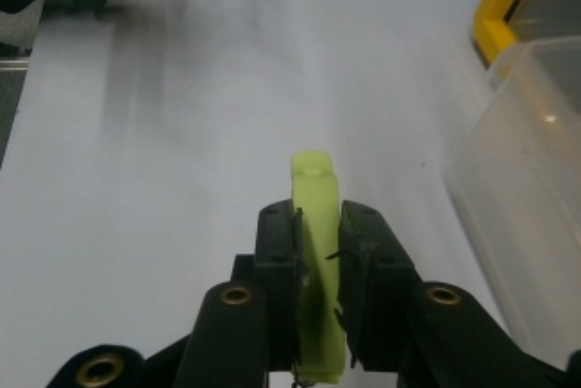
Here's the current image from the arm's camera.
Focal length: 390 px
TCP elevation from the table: 3.8 inches
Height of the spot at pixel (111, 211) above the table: 0.0 inches
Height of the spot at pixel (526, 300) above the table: 1.4 inches
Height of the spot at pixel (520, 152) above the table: 2.9 inches
